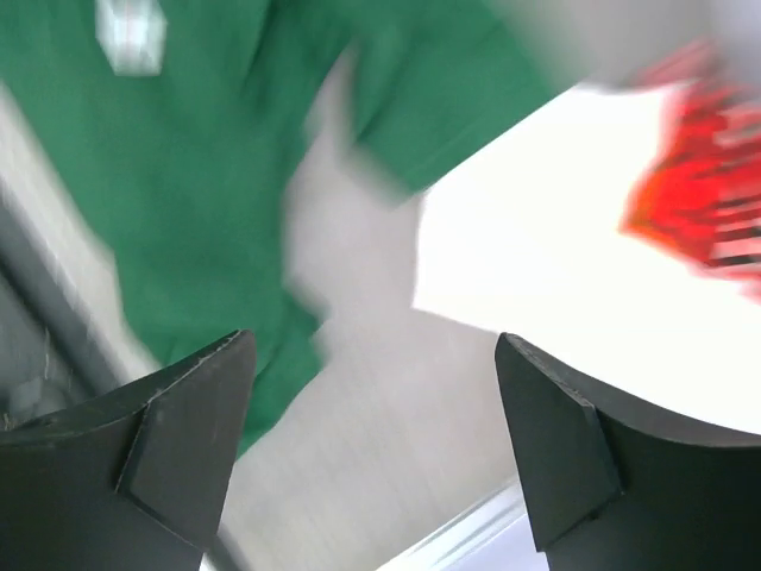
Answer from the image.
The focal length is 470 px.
**Find the depth of the t-shirt at (175, 159). [cm] Number only.**
29.1

**Find the depth of the small white label. [cm] Number only.**
26.4

**Estimate how far the t-shirt at (175, 159) sits to the left or right of the gripper tips. [cm]**
left by 12.8

**distance left right from fingers to the small white label in cm?**
left by 14.2

